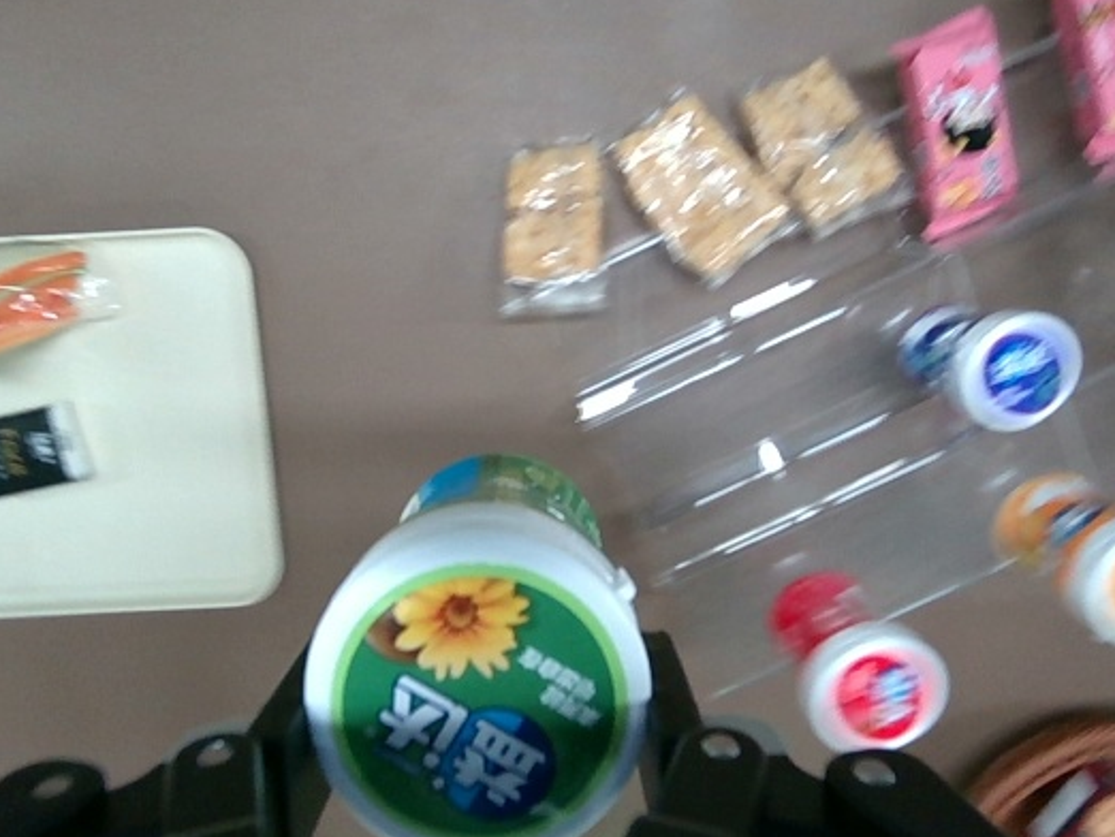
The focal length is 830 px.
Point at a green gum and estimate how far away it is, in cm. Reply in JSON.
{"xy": [483, 703], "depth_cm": 12.8}
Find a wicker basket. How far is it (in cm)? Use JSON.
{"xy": [1103, 801], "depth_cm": 54.8}
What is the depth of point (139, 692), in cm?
60.3
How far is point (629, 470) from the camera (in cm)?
58.1
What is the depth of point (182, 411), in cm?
57.0
